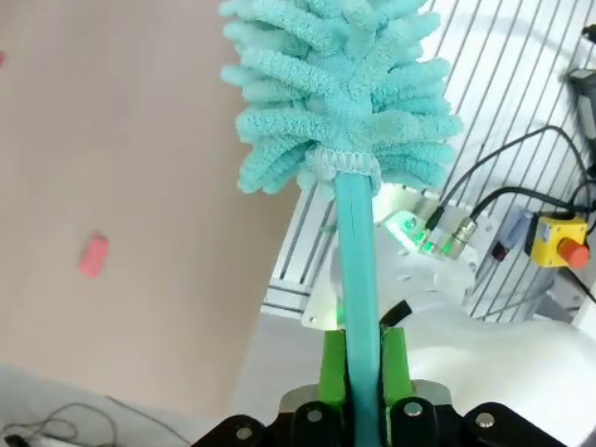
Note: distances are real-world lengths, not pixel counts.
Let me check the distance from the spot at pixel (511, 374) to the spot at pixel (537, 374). 0.8 inches
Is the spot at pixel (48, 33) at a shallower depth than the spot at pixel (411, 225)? yes
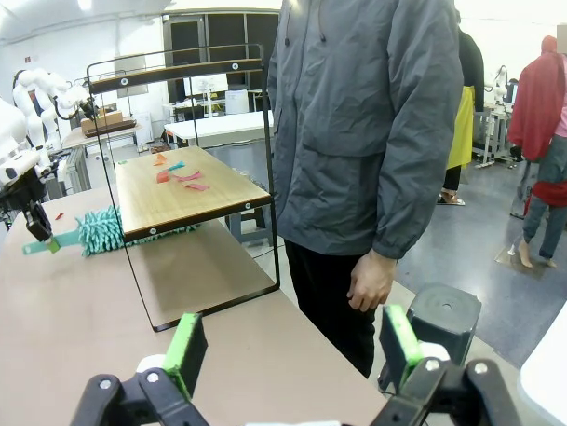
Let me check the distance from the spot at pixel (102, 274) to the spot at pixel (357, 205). 19.7 inches
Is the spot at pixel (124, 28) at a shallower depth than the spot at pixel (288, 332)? no
